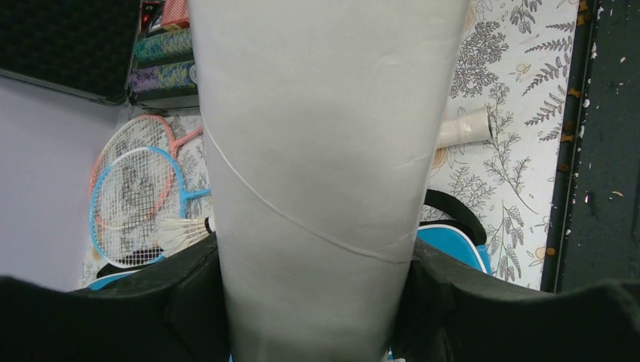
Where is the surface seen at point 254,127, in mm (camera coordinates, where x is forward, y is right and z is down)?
(66, -14, -12)

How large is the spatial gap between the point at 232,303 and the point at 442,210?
264mm

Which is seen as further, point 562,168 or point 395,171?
point 562,168

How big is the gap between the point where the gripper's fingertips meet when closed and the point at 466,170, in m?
0.224

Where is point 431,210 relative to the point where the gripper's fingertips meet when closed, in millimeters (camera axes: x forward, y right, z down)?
(177, 113, 8)

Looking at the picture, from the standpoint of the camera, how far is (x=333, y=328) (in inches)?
3.39

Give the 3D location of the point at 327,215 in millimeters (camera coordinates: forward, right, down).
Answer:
(72, 1, 7)

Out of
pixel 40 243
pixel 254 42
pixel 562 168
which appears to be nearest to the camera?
pixel 254 42

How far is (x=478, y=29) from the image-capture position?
33.4 centimetres

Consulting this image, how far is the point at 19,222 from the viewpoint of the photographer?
53.3 centimetres

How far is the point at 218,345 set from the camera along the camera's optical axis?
0.329 feet

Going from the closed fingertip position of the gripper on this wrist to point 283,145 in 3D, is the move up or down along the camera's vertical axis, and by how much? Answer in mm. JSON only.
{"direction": "up", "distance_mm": 27}

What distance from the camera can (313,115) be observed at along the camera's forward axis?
63 mm

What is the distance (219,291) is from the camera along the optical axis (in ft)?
0.327

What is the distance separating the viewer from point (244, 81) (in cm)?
6.3

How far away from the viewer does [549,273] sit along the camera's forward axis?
0.898ft

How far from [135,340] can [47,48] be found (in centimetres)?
60.1

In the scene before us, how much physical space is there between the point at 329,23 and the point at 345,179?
0.097 ft

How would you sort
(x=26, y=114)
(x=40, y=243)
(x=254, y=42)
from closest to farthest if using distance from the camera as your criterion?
(x=254, y=42) < (x=26, y=114) < (x=40, y=243)

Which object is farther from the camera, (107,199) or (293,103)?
(107,199)

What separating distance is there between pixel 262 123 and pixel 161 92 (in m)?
0.490

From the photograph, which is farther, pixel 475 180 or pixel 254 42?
pixel 475 180

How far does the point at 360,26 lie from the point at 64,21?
62.2 cm

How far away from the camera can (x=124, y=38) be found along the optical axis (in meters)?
0.535

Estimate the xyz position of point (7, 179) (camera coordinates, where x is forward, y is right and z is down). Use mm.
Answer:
(512, -502, -8)

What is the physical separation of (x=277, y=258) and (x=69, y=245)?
0.703 metres

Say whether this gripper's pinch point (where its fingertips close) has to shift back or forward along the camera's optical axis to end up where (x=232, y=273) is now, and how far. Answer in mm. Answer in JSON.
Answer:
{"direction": "back", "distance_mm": 60}
